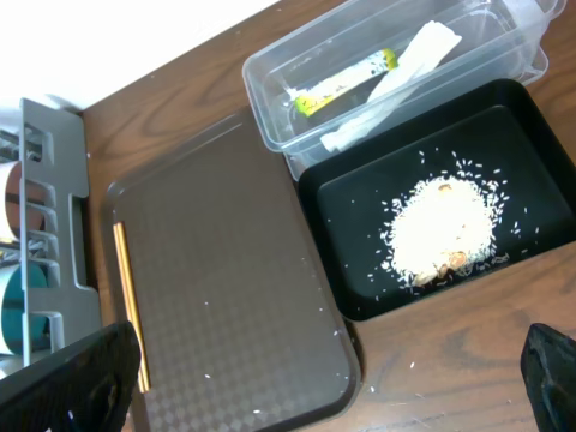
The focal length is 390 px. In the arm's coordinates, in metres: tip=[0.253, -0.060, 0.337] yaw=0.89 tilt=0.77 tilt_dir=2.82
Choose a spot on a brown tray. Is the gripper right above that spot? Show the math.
Brown tray: pixel (252, 370)
Where the gripper would land: (432, 335)
Offset right in the picture ≈ -0.209 m
Offset up in the picture ≈ -0.043 m
Picture right, in the arm's axes = (cos(yaw), sin(yaw)) = (cos(0.89), sin(0.89)) = (0.629, 0.777)
Picture up, in the arm's axes = (-sin(yaw), cos(yaw)) = (-0.777, 0.629)
Move = offset right · picture right + offset up · picture up = -0.209 · (0.629, 0.777) + (-0.043) · (-0.777, 0.629) = (-0.098, -0.189) m
Target = tip + move = (0.253, -0.060) + (-0.098, -0.189) = (0.155, -0.249) m
Length of the move = √((-0.098)² + (-0.189)²) = 0.213 m
Lined up (within 0.02 m)? 0.213 ≥ 0.02, so no
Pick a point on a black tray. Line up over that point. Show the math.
Black tray: pixel (487, 126)
Where the gripper would land: (432, 335)
Offset right in the picture ≈ 0.078 m
Offset up in the picture ≈ 0.229 m
Picture right, in the arm's axes = (cos(yaw), sin(yaw)) = (cos(0.89), sin(0.89)) = (0.629, 0.777)
Picture up, in the arm's axes = (-sin(yaw), cos(yaw)) = (-0.777, 0.629)
Move = offset right · picture right + offset up · picture up = 0.078 · (0.629, 0.777) + 0.229 · (-0.777, 0.629) = (-0.129, 0.205) m
Target = tip + move = (0.253, -0.060) + (-0.129, 0.205) = (0.124, 0.145) m
Length of the move = √((-0.129)² + 0.205²) = 0.242 m
Lined up to begin with (within 0.02 m)? 0.242 ≥ 0.02, so no
